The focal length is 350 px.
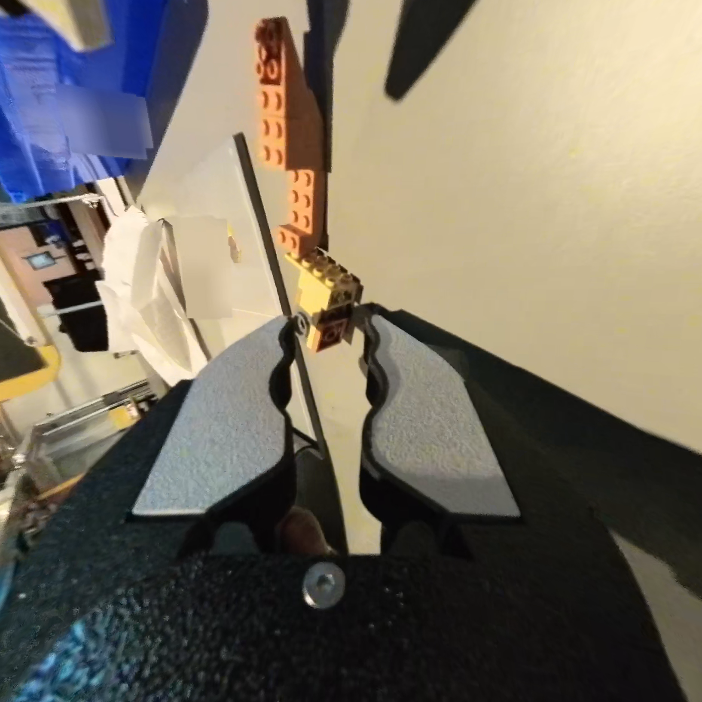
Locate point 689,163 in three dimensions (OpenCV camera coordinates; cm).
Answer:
(6.0, -3.4, 6.6)

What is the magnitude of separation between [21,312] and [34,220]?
1934mm

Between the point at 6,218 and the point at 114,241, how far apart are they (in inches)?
82.96

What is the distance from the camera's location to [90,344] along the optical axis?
2589 millimetres

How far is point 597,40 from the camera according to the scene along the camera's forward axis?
0.068 metres

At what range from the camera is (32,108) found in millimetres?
195

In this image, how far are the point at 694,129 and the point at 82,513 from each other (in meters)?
0.127

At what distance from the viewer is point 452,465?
0.072m

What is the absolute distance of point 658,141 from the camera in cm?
6.8

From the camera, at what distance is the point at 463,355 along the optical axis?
12.1cm

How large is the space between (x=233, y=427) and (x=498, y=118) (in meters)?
0.096

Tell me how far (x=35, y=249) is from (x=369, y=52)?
21.613ft

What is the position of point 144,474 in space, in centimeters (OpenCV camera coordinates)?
(-4.1, 2.4, 6.6)

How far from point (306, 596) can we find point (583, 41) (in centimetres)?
10.9

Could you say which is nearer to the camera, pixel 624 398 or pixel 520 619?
pixel 520 619

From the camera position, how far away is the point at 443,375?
3.83 inches

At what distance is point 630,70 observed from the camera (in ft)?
0.219

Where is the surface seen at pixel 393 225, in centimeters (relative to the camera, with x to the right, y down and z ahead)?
(1.4, -4.3, 12.0)

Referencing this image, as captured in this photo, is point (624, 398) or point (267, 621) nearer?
point (267, 621)

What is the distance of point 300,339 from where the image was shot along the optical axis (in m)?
0.203
